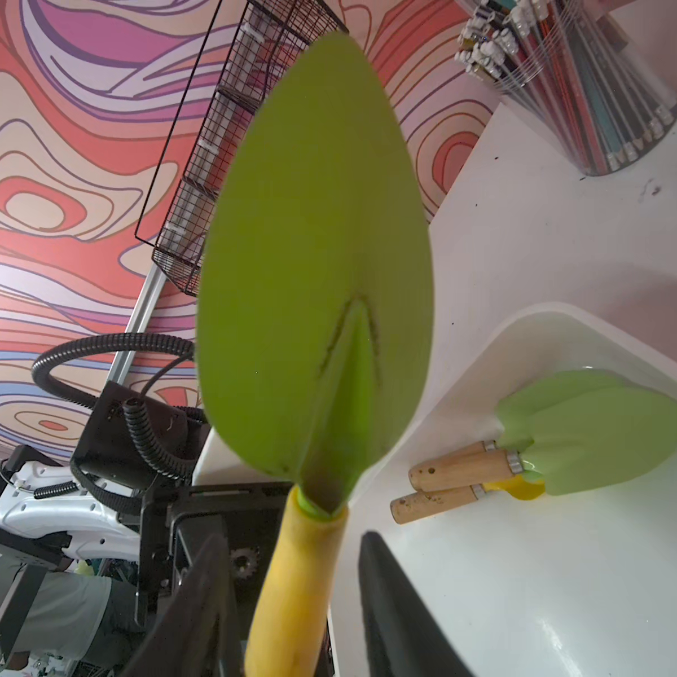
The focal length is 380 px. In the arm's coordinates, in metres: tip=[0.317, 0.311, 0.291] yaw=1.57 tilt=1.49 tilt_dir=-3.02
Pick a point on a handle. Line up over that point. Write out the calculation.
Handle: pixel (294, 585)
Spot straight below the gripper: (292, 554)
Gap right in the image ≈ -0.004 m
Gap up in the image ≈ -0.004 m
Image right, in the arm's axes = (cos(yaw), sin(yaw)) = (cos(1.57), sin(1.57)) = (0.001, 1.000)
Image up, in the arm's axes = (-sin(yaw), cos(yaw)) = (-1.000, 0.001)
Move = gap right * image right + gap up * image up = -0.004 * (0.001, 1.000) + (-0.004) * (-1.000, 0.001) = (0.004, -0.004) m
Goal = tip + move = (0.317, 0.311) + (0.004, -0.004) = (0.321, 0.307) m
Length of the move = sqrt(0.004^2 + (-0.004)^2) = 0.006 m
Lined up already (within 0.02 m)? 0.006 < 0.02, so yes
